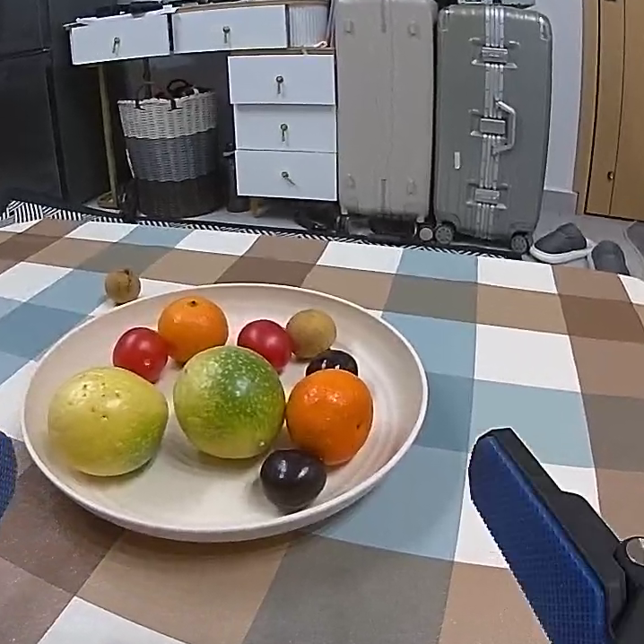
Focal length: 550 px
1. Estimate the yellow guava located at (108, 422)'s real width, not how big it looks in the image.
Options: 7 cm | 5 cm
5 cm
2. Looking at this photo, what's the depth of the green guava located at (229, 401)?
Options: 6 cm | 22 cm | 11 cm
22 cm
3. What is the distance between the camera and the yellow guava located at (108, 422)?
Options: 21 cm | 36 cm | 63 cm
21 cm
